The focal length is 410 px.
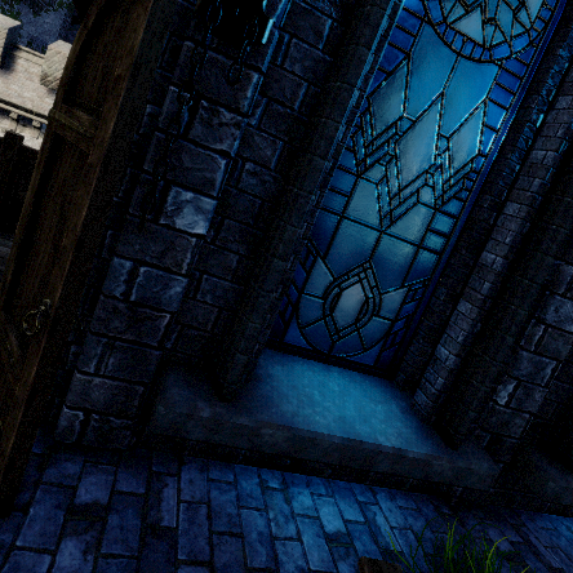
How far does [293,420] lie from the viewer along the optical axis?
2.64 metres

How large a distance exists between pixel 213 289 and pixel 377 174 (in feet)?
4.75

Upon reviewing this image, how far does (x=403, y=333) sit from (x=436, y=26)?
91.4 inches

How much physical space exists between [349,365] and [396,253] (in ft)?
3.28

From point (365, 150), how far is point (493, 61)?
1.16 metres

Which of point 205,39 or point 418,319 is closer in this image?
point 205,39

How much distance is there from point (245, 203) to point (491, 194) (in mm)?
1960

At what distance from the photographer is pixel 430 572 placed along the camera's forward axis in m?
2.80

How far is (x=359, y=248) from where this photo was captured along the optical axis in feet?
10.2

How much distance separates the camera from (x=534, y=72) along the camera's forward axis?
2.95m

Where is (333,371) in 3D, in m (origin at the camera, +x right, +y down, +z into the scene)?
(0.38, 0.66, 3.35)

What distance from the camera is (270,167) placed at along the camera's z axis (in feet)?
7.80

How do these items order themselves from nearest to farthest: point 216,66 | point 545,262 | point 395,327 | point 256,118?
1. point 216,66
2. point 256,118
3. point 545,262
4. point 395,327

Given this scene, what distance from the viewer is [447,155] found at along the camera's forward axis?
3.02 meters

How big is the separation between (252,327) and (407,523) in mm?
1969

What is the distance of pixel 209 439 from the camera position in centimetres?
246

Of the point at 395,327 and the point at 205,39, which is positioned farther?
the point at 395,327

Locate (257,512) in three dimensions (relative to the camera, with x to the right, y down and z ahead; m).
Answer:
(-0.17, 1.38, 2.70)

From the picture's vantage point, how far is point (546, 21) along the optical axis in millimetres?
2833

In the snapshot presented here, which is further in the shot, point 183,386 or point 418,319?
point 418,319

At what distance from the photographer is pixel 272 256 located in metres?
2.31

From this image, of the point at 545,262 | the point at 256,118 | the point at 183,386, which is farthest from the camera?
the point at 545,262

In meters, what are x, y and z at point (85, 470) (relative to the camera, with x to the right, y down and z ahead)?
(-1.15, 1.04, 2.51)
